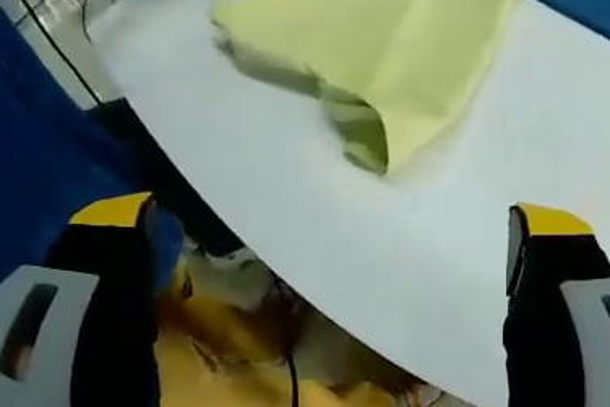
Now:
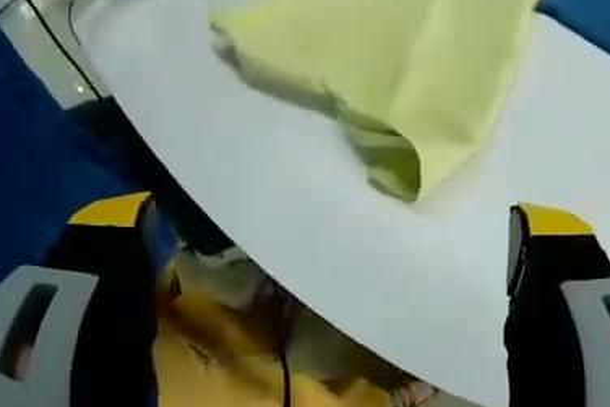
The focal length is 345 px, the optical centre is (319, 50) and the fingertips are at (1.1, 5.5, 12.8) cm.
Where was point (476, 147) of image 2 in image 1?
[451, 119]
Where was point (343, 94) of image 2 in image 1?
[324, 74]
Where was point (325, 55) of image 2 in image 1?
[312, 40]
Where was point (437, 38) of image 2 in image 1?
[419, 23]
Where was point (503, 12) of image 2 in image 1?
out of view
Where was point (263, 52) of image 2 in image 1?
[255, 40]
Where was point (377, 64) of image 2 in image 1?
[360, 48]
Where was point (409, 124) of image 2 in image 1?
[384, 99]
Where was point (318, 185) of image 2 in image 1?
[297, 160]
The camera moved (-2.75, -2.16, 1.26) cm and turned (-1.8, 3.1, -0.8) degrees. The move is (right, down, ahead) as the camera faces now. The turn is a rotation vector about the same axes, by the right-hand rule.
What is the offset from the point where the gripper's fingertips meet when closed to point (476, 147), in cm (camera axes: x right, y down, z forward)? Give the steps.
In image 1: (451, 119)
Lens distortion: too large to triangulate
Estimated depth ≈ 19.2 cm
Right of the camera ≈ 9.7 cm
Down from the camera ≈ 6.0 cm
Offset = (right, down, depth) - fingertips = (9.7, 6.0, 19.2) - (1.1, 5.5, 12.8) = (8.6, 0.5, 6.4) cm
If I closed now, would that point be between the fingertips? no
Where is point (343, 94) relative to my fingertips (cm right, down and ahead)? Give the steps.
In image 1: (324, 74)
Lens distortion: small
Corrected for the turn = (324, 74) rotated by (1.8, -3.1, 0.8) degrees = (305, 63)
Parallax in x = 305 - 343 = -38 px
Pixels from centre = 305 - 319 = -14 px
Depth = (focal length × move right - pixels from centre × move ahead) / parallax = (345 × (-2.75) - (-14) × 1.26) / (-38) = (-948.75 - (-17.64)) / (-38) = -931.11 / (-38) = 24.5 cm
Right of the camera = (x - centre x) × depth / focal length = (343 - 319) × 24.5 / 345 = 1.7 cm
Down from the camera = (y - centre y) × depth / focal length = (94 - 50) × 24.5 / 345 = 3.1 cm
Offset = (right, down, depth) - fingertips = (1.7, 3.1, 24.5) - (1.1, 5.5, 12.8) = (0.6, -2.4, 11.7) cm
If I closed now, would that point be between the fingertips? no
